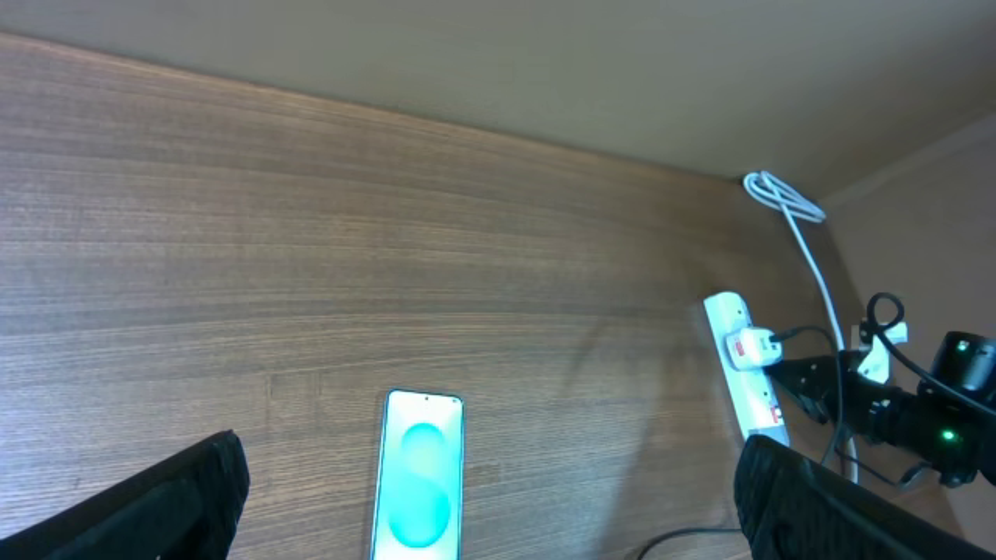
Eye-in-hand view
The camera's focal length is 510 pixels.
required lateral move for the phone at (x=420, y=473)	Left
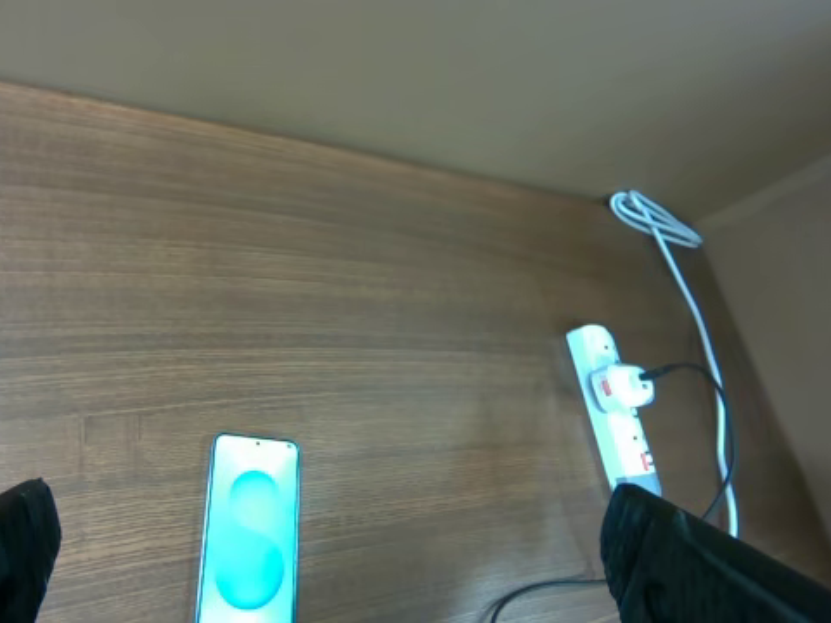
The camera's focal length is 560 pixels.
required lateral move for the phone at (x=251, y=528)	Left
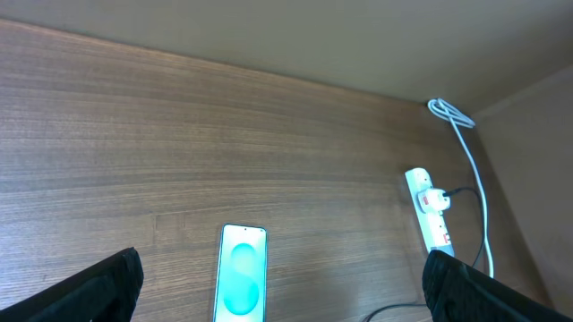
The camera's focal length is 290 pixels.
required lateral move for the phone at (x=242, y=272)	Left
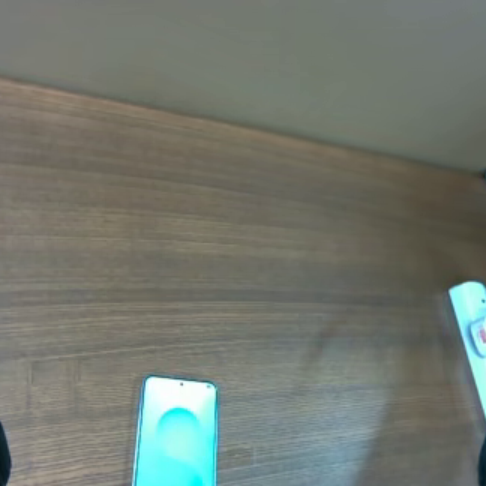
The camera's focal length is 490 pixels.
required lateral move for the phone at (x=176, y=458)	Left
